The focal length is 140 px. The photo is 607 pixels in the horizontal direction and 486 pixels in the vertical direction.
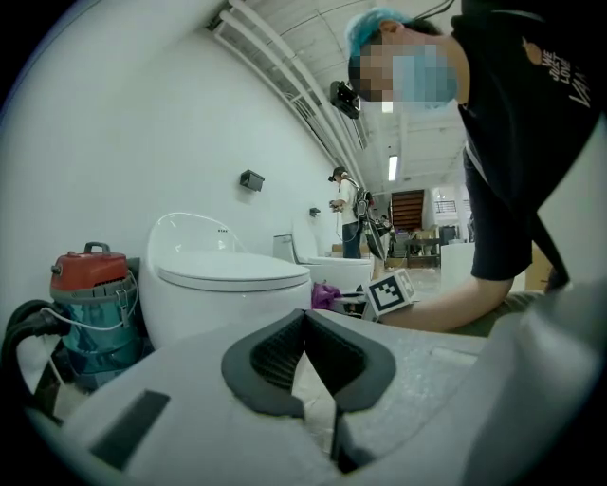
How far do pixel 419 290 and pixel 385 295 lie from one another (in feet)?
6.138

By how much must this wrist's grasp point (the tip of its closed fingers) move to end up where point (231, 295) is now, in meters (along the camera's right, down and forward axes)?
(-0.115, 0.025, 0.078)

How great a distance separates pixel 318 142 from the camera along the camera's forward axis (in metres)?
2.388

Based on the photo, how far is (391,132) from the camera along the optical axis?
2.311 meters

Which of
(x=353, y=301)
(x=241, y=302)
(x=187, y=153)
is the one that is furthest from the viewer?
(x=187, y=153)

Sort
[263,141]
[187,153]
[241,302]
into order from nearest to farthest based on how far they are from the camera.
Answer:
[241,302], [187,153], [263,141]

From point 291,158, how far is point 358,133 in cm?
157.8

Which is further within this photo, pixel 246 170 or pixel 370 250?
pixel 370 250

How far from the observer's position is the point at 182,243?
434mm

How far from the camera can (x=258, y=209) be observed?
1.217 metres

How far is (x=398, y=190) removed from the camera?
454.9 cm

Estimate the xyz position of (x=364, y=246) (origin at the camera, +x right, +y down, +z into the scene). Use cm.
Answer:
(102.9, 7.9, 238.6)

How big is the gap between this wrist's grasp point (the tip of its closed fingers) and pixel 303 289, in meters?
0.178

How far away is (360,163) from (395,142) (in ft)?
3.621

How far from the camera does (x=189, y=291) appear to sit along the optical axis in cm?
17.7

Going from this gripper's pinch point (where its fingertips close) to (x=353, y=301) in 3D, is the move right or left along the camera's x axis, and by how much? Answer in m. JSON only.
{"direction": "right", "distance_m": 0.099}

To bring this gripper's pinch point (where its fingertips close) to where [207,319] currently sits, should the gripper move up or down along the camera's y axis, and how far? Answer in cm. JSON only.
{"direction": "down", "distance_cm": 6.4}

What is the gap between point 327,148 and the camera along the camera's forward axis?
8.633 feet

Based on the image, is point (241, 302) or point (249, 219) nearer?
point (241, 302)

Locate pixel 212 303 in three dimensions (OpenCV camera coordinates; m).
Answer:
(-0.136, 0.090, 0.179)

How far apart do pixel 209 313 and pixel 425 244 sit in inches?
209.17

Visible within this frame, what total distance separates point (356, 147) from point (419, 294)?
2.914 m

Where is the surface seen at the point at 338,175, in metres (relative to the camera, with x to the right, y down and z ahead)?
(0.429, -0.881, 1.764)

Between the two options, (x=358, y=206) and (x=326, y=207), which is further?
(x=326, y=207)

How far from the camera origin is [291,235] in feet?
3.465

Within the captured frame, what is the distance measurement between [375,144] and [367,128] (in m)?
0.558

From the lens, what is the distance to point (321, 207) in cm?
234.7
